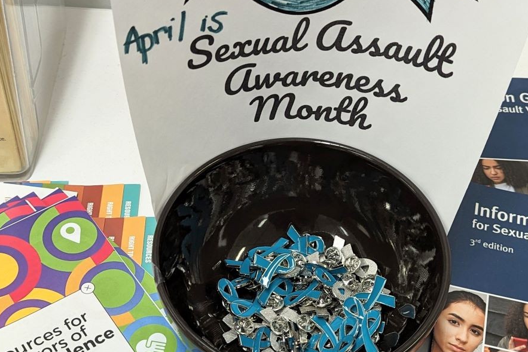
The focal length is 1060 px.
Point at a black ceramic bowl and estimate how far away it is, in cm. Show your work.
Location: (314, 208)
Opposite edges: (153, 249), (446, 247)
Size in pixels = sqrt((446 - 153)^2 + (249 - 247)^2) = 293 px
Physical size: about 14.6 cm
Depth = focal length * physical size / size in pixels = 1060 * 14.6 / 293 = 52.8 cm
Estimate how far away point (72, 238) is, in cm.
53.3
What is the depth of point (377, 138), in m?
0.518
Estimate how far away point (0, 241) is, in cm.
52.9
